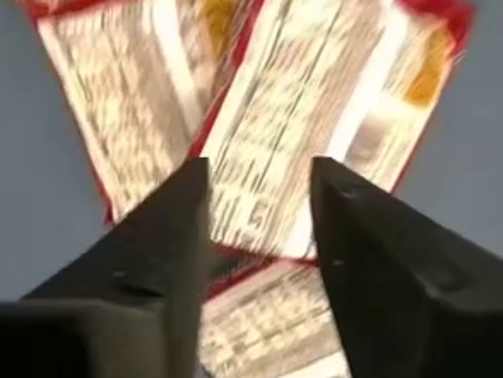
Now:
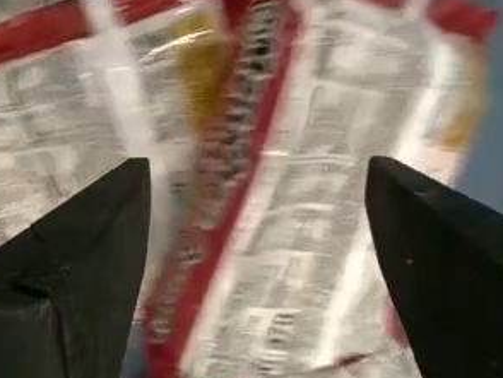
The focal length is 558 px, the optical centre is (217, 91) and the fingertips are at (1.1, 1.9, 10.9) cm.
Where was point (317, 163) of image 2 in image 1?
[280, 80]
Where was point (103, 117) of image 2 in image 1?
[157, 45]
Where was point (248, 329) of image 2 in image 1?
[236, 206]
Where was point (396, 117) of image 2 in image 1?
[351, 62]
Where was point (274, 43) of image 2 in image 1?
out of view
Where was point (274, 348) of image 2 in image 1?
[254, 228]
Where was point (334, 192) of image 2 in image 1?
[294, 106]
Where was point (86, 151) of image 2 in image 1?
[146, 68]
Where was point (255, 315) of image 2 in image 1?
[241, 196]
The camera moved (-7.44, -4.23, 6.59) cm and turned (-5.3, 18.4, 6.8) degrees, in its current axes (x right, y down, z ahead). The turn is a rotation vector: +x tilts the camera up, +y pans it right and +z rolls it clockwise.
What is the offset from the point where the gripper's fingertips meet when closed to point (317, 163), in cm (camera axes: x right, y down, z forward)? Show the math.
In image 1: (280, 80)
Lens distortion: small
With the camera's turn undone = (280, 80) rotated by (5.3, -18.4, -6.8) degrees = (94, 30)
Shift in x = 94 - 317 = -223 px
Pixels from centre = 94 - 217 = -123 px
Depth = (focal length · move right - pixels from centre · move ahead) / shift = (558 · (-7.44) - (-123) · 6.59) / (-223) = (-4151.52 - (-810.57)) / (-223) = -3340.95 / (-223) = 15.0 cm
Right of the camera = (x - centre x) · depth / focal length = (317 - 217) · 15.0 / 558 = 2.7 cm
Down from the camera = (y - centre y) · depth / focal length = (163 - 91) · 15.0 / 558 = 1.9 cm
From the fingertips = (right, down, depth) - fingertips = (2.7, 1.9, 15.0) - (1.1, 1.9, 10.9) = (1.6, 0.0, 4.1) cm
Between the fingers? no
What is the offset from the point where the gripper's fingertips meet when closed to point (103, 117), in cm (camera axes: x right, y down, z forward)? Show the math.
In image 1: (157, 45)
Lens distortion: small
With the camera's turn undone = (157, 45) rotated by (5.3, -18.4, -6.8) degrees = (-49, 5)
Shift in x = -49 - 103 = -152 px
Pixels from centre = -49 - 217 = -266 px
Depth = (focal length · move right - pixels from centre · move ahead) / shift = (558 · (-7.44) - (-266) · 6.59) / (-152) = (-4151.52 - (-1752.94)) / (-152) = -2398.58 / (-152) = 15.8 cm
Right of the camera = (x - centre x) · depth / focal length = (103 - 217) · 15.8 / 558 = -3.2 cm
Down from the camera = (y - centre y) · depth / focal length = (117 - 91) · 15.8 / 558 = 0.7 cm
From the fingertips = (right, down, depth) - fingertips = (-3.2, 0.7, 15.8) - (1.1, 1.9, 10.9) = (-4.3, -1.2, 4.9) cm
Between the fingers? no
